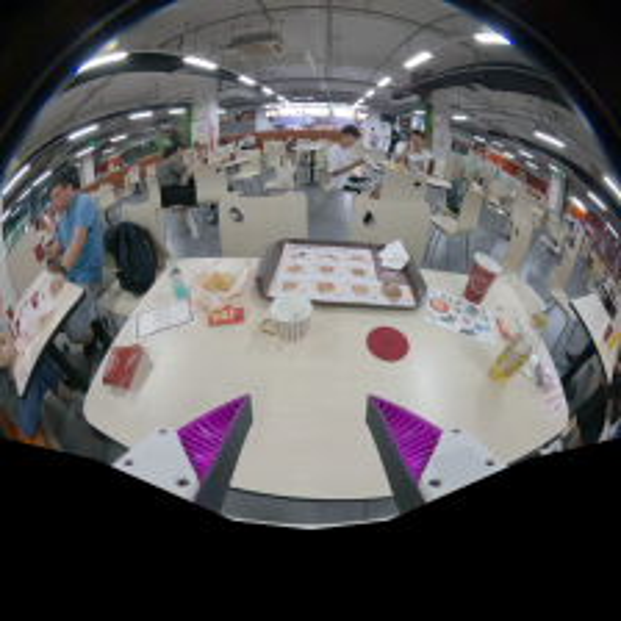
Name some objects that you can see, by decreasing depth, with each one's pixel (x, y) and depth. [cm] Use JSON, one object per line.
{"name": "beige chair", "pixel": [250, 173], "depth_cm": 312.4}
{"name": "beige chair", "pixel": [467, 217], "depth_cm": 162.8}
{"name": "beige chair", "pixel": [397, 187], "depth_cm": 156.7}
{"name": "beige chair", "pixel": [115, 300], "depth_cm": 105.4}
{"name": "black backpack", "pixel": [131, 245], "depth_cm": 93.1}
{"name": "beige chair", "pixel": [248, 225], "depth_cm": 87.5}
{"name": "beige chair", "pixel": [372, 220], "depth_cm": 85.6}
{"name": "crumpled white napkin", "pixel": [395, 256], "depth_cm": 67.6}
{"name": "brown serving tray", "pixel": [270, 261], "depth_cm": 64.2}
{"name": "food in paper wrapper", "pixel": [217, 286], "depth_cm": 54.5}
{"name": "small clear bottle", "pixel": [173, 270], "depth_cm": 52.5}
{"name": "red paper cup", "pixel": [483, 270], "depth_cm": 50.8}
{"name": "white striped cup", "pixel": [292, 314], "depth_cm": 49.2}
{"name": "red round coaster", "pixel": [383, 342], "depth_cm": 47.7}
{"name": "red fries box", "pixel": [123, 361], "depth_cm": 36.9}

